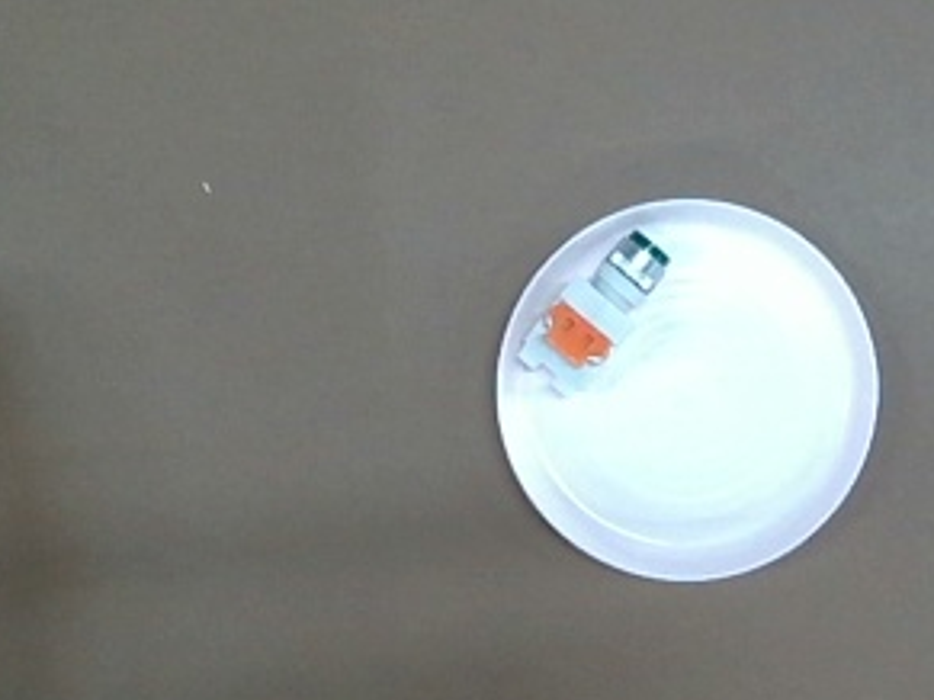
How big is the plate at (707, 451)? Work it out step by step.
Actual size ≈ 18.4 cm
Edges: (688, 200), (688, 579)
Size in pixels = 579 - 200 = 379 px
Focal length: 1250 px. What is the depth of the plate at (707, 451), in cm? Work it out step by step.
Depth = focal length × actual size / size in pixels = 1250 × 18.4 / 379 = 60.7 cm
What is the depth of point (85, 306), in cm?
62.0
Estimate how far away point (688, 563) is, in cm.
61.6
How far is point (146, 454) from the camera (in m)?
0.63
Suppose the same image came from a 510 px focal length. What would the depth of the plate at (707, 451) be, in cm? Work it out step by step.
Depth = focal length × actual size / size in pixels = 510 × 18.4 / 379 = 24.8 cm
